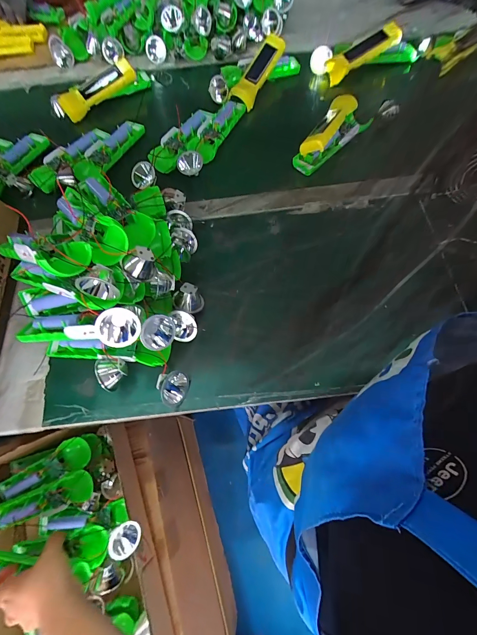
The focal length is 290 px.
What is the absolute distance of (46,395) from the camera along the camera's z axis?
0.379 m

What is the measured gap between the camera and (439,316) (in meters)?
0.406

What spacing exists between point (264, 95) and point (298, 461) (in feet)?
2.244

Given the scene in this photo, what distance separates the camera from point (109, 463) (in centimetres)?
49.4

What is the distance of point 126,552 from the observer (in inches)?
15.77

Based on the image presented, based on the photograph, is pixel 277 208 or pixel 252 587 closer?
pixel 277 208

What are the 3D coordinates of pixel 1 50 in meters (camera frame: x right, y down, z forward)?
(-0.541, -0.611, 0.661)

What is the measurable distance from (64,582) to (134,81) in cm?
81.4

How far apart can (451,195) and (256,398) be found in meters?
0.426

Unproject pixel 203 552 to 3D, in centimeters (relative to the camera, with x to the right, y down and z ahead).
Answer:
(-9.0, 60.0, 73.7)

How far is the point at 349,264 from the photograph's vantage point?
1.439ft

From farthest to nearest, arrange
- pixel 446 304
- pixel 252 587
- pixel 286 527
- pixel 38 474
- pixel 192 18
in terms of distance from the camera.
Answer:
pixel 252 587 > pixel 192 18 > pixel 38 474 > pixel 446 304 > pixel 286 527

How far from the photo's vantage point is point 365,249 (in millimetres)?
437

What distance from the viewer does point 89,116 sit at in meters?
0.602

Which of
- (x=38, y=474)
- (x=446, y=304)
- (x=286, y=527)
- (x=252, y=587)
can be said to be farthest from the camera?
(x=252, y=587)

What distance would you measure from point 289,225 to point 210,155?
200mm

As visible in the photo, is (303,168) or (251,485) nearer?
(251,485)

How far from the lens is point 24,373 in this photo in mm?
393

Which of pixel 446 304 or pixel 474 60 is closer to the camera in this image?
pixel 446 304

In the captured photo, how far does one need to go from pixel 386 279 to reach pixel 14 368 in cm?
53.8

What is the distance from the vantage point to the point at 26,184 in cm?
51.6

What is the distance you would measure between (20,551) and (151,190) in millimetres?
577

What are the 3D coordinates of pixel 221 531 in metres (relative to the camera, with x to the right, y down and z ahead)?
(-0.055, 0.679, 0.916)
